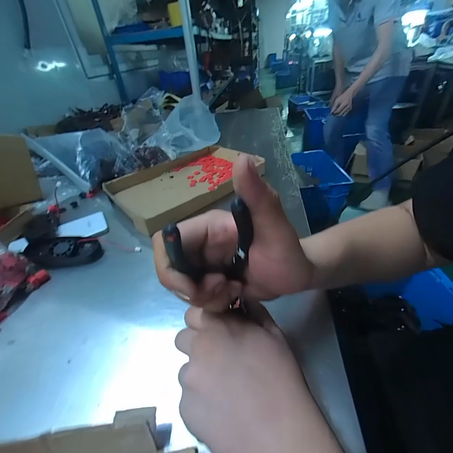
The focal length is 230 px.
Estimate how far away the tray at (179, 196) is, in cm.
53.6
